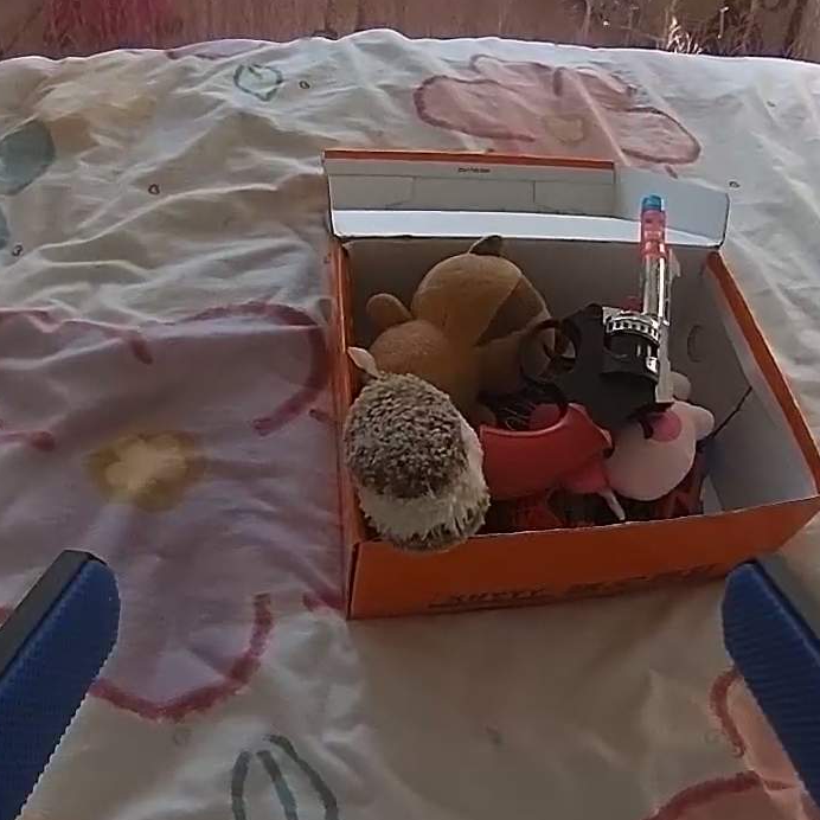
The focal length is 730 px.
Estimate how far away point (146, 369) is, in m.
0.385
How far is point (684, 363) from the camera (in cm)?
43.6
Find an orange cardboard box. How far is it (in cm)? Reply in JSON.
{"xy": [575, 583], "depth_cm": 31.4}
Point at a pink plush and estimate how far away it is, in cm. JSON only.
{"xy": [652, 452], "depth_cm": 31.8}
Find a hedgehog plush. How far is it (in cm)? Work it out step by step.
Location: (415, 465)
Opposite edges: (349, 472), (480, 448)
Size in pixels = sqrt((480 - 349)^2 + (472 - 448)^2) = 133 px
Actual size ≈ 4.8 cm
Distance from the camera = focal length * actual size / size in pixels = 730 * 4.8 / 133 = 26.3 cm
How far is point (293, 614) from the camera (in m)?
0.316
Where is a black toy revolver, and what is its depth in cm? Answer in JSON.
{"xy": [629, 339], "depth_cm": 33.0}
